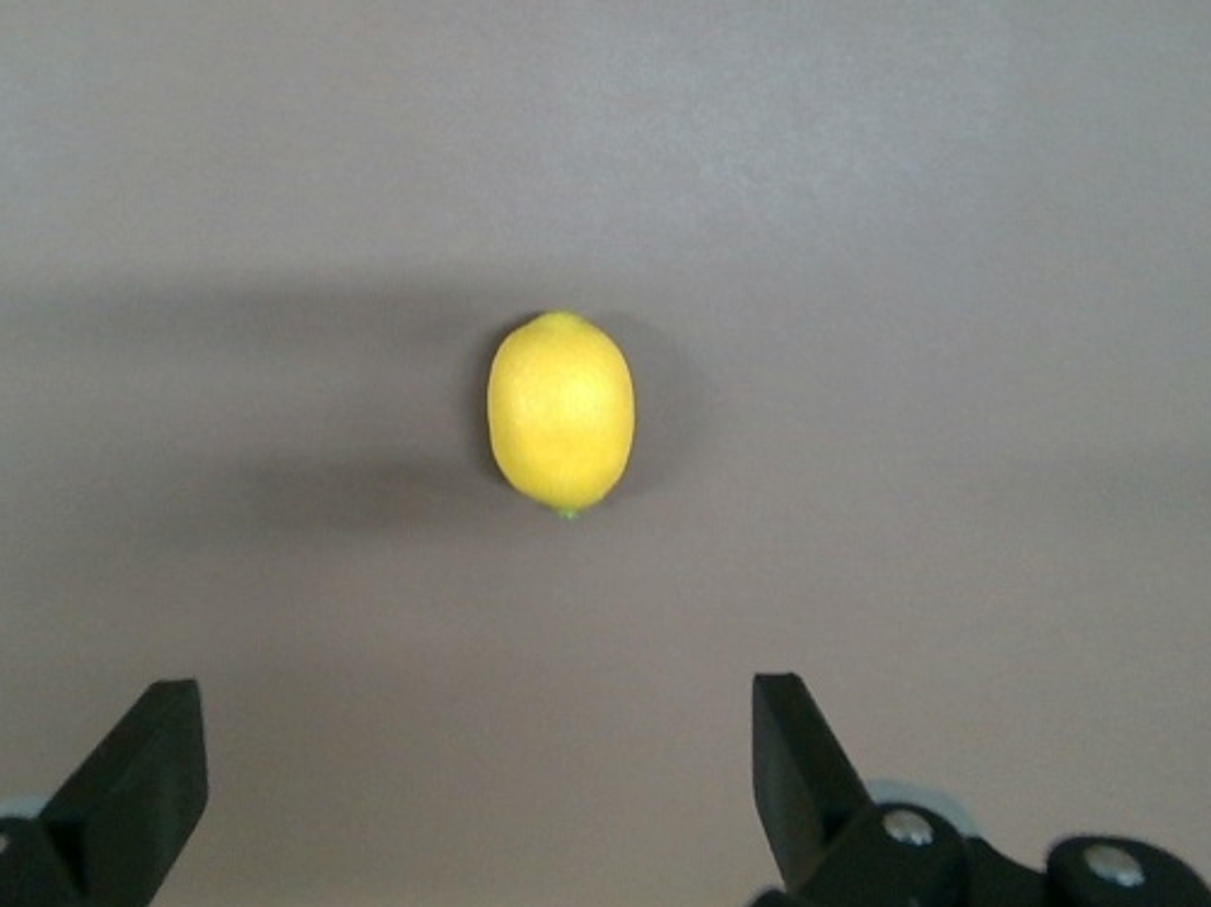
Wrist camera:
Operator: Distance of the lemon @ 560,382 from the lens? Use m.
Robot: approximately 0.388 metres
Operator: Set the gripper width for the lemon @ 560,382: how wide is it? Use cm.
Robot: approximately 6.2 centimetres
